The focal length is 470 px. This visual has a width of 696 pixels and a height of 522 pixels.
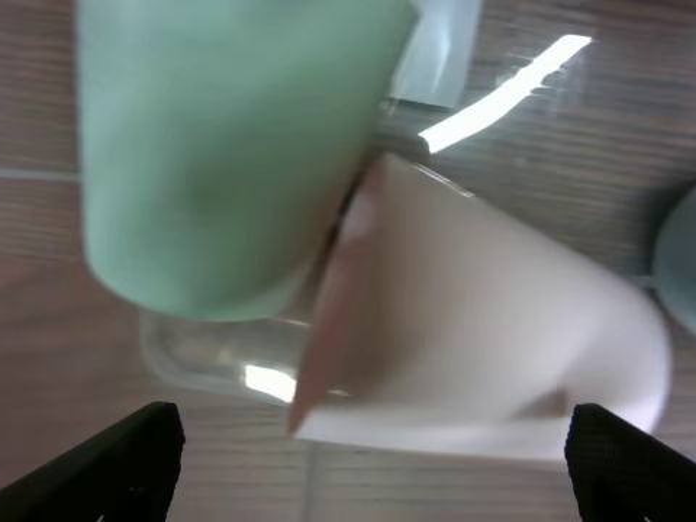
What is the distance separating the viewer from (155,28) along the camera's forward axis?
0.088m

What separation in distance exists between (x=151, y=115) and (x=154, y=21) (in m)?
0.018

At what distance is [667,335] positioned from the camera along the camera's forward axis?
17.2 cm

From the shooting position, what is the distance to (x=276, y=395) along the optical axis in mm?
188

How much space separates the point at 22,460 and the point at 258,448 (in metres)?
0.100

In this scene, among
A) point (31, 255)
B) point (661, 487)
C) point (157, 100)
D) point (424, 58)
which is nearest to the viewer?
point (661, 487)

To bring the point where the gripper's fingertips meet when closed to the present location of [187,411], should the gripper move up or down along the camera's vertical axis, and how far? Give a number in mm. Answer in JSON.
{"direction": "down", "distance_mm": 26}

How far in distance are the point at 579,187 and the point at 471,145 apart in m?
0.041

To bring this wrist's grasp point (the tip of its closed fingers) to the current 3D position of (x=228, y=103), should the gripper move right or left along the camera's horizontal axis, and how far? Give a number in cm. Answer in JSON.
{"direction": "left", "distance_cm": 2.8}

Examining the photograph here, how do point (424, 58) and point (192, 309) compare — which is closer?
point (192, 309)

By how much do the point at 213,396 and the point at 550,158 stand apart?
156 mm

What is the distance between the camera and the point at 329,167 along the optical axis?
0.369ft

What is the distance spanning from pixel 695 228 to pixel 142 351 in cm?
19.8

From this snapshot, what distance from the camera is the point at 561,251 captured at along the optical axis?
0.161m

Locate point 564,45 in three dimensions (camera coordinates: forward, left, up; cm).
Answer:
(15.3, -7.3, 7.2)

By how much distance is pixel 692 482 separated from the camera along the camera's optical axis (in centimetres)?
6.0

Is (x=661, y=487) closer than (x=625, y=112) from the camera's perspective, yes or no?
Yes

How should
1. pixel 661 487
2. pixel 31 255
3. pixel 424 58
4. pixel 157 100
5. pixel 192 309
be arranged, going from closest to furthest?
pixel 661 487, pixel 157 100, pixel 192 309, pixel 424 58, pixel 31 255

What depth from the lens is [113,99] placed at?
99mm

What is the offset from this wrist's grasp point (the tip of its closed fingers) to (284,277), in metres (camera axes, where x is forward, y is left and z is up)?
(0.028, 0.020, 0.030)

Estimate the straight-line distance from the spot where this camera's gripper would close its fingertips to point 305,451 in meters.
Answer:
0.109

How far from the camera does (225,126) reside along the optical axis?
0.097 metres

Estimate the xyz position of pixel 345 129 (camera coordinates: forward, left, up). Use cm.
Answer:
(11.0, 0.0, 3.1)

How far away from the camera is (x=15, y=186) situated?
176 millimetres

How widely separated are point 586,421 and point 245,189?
0.083m

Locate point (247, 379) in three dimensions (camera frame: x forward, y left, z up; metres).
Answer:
(0.187, 0.039, -0.046)

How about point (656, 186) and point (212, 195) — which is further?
point (656, 186)
